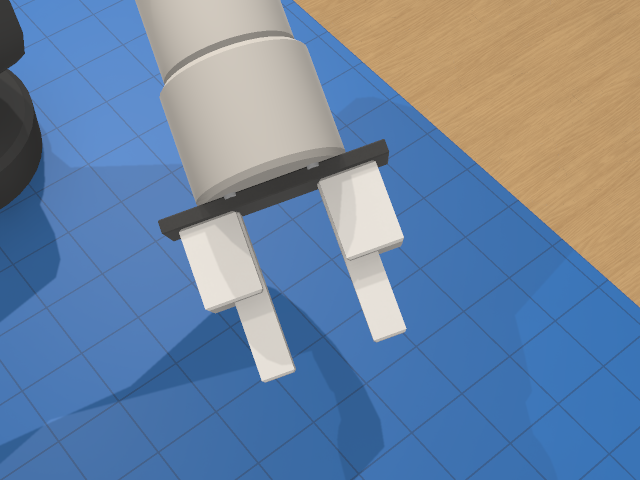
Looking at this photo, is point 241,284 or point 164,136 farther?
point 164,136

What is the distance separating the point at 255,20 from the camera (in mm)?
397

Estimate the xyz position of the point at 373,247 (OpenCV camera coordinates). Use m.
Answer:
(0.020, 0.003, 0.398)

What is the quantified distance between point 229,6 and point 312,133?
5.8 cm

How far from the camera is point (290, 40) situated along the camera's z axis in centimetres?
40.0

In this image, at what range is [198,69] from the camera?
0.389m

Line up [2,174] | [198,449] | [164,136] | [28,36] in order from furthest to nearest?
[28,36], [164,136], [2,174], [198,449]

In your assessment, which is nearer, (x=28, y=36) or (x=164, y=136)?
(x=164, y=136)

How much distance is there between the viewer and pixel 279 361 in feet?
1.307

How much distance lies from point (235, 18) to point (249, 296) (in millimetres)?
106

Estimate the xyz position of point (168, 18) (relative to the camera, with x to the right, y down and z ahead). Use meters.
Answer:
(-0.058, -0.085, 0.399)

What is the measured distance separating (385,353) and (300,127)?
0.186m

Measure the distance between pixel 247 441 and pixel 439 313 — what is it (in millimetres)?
124

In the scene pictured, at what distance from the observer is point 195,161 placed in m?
0.395

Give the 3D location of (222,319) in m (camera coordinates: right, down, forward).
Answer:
(-0.051, 0.042, 0.546)

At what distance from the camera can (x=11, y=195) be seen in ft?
1.893

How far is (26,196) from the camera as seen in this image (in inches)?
23.12

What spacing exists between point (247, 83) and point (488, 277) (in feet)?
0.759

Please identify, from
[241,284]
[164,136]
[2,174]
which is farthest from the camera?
[164,136]

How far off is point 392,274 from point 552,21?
56.19 inches

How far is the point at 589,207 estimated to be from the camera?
1640 mm

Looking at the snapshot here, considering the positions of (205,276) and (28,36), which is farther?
(28,36)

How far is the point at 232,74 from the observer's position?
386 millimetres
